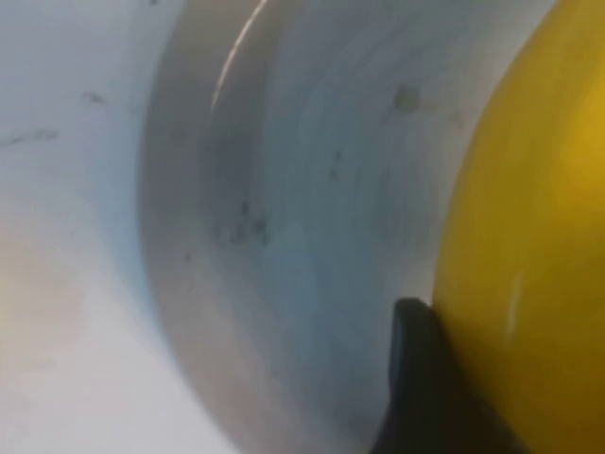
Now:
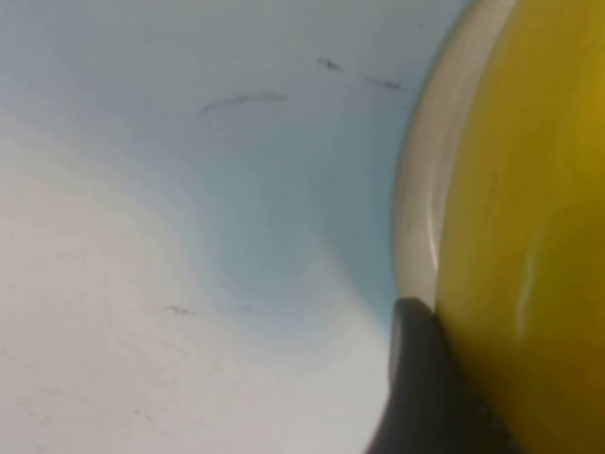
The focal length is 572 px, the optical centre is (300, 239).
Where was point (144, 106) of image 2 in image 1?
out of view
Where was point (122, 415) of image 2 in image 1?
out of view
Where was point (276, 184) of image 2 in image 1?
[78, 217]
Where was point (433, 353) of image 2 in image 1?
on the gripper
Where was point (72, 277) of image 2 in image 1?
out of view
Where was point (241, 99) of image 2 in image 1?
[33, 135]
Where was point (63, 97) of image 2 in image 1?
out of view
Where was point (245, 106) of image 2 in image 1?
[37, 141]
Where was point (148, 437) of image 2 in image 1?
out of view
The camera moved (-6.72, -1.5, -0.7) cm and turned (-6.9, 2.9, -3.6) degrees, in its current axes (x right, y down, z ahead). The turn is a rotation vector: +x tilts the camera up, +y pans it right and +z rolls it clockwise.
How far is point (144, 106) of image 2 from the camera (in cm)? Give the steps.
Match in image 1: out of view, so can't triangulate
Depth by eye ~ 17.0 cm
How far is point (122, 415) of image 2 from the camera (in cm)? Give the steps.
Match in image 1: out of view, so can't triangulate
Depth by eye ~ 20.1 cm
